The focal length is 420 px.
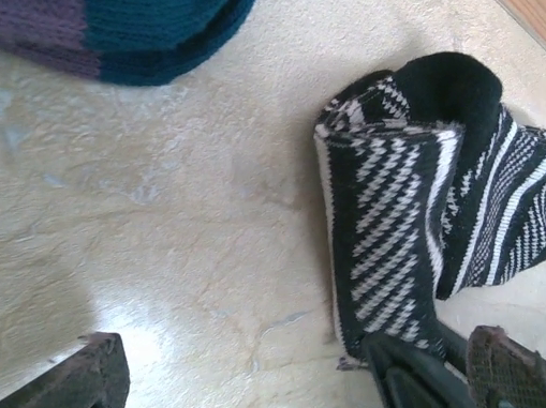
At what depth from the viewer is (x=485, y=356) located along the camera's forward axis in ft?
0.275

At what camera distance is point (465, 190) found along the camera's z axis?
151 millimetres

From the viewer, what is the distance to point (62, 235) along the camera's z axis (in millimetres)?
101

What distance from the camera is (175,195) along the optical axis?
0.378 feet

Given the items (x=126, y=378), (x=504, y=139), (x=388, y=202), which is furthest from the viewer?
(x=504, y=139)

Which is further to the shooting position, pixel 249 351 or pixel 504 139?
pixel 504 139

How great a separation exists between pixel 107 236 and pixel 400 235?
81 millimetres

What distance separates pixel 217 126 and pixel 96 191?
0.037m

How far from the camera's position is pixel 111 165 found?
105 mm

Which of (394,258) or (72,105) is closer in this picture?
(72,105)

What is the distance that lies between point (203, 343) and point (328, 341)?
0.179ft

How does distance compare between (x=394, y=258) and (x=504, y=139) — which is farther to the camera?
(x=504, y=139)

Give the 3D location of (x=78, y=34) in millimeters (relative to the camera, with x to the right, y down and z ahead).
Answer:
(-36, -31, 79)

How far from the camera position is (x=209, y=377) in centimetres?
13.1

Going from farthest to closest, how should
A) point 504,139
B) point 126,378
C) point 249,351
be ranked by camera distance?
point 504,139
point 249,351
point 126,378

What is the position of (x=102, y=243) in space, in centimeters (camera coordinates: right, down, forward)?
(-4.3, 1.0, 10.6)

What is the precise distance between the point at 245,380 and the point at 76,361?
2.84 inches

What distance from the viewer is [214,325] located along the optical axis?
12.9cm

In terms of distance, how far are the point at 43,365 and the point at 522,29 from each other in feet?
0.808

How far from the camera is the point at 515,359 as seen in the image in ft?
0.243

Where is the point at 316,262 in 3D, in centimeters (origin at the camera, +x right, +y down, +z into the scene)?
(1.6, 2.1, 15.0)

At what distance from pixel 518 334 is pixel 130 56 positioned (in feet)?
0.923

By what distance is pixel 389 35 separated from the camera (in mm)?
152
